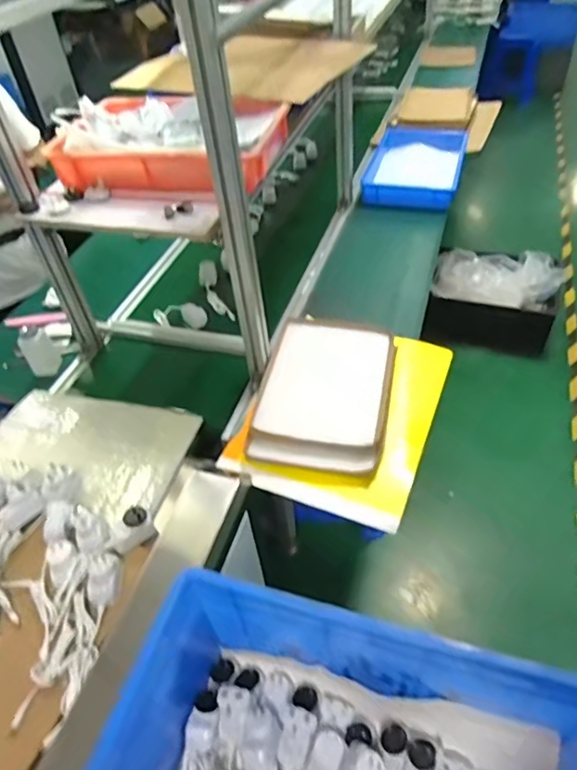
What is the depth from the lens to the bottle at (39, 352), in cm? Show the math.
Edge pixels: (24, 327), (54, 376)
True size parallel to the image plane ≈ 13.2 cm
Size in pixels = √((54 - 24)² + (376 - 327)²) = 57 px
Focal length ≈ 530 px
Distance = focal length × true size / size in pixels = 530 × 13.2 / 57 = 122.7 cm
